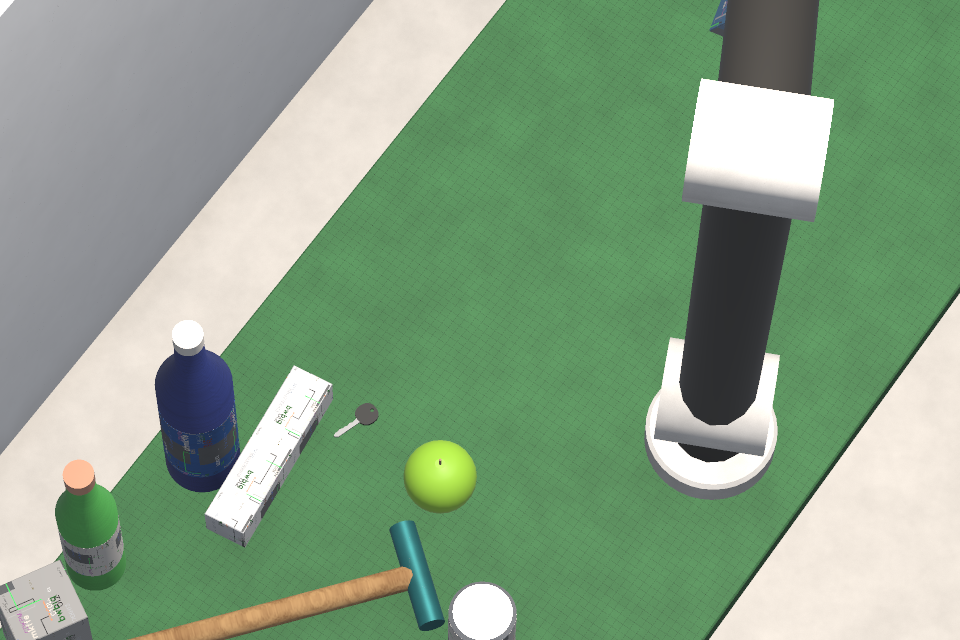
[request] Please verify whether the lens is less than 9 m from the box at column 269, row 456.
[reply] yep
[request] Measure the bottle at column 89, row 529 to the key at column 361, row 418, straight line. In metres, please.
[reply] 0.35
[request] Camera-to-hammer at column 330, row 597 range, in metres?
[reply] 4.02
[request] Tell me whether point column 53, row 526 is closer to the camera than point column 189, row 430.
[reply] nope
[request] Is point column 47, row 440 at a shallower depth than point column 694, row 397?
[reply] nope
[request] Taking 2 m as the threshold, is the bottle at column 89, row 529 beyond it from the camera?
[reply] yep
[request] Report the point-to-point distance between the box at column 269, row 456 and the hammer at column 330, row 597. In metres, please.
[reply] 0.16
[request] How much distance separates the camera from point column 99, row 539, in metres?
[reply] 3.93
